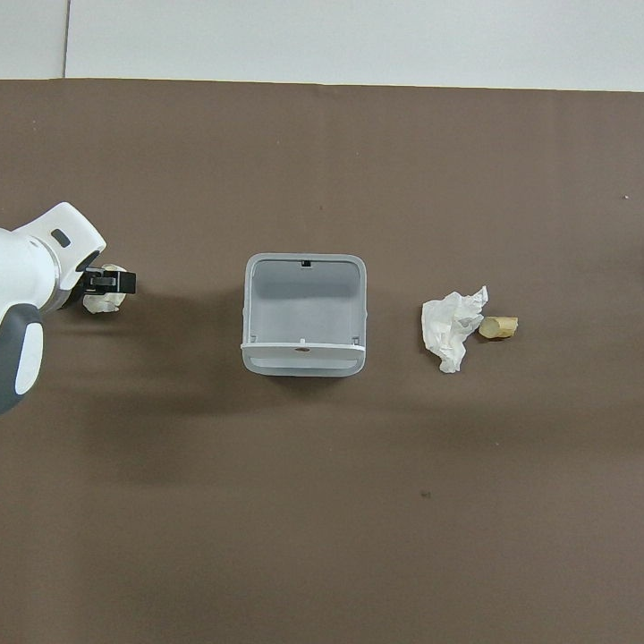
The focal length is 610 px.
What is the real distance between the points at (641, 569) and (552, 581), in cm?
12.8
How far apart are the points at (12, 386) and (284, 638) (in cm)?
50.1
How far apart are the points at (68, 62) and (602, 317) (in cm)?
88.4
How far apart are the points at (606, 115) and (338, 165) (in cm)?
41.4
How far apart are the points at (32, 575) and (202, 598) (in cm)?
22.8
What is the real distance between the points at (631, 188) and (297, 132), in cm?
50.7
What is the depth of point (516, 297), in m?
0.890
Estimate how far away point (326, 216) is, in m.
0.901
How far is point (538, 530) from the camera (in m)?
0.847
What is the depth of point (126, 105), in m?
0.926
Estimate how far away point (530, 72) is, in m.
0.940
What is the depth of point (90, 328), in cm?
87.8
